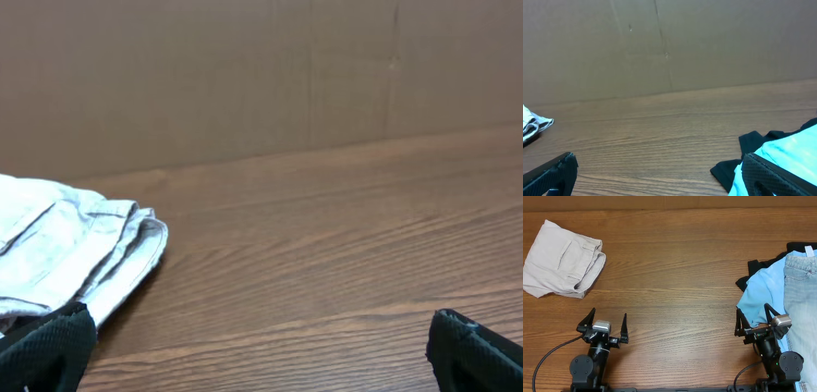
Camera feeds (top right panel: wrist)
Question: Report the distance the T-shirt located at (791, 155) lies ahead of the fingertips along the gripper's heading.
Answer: 14.2 cm

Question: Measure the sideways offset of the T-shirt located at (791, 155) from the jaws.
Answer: right 20.8 cm

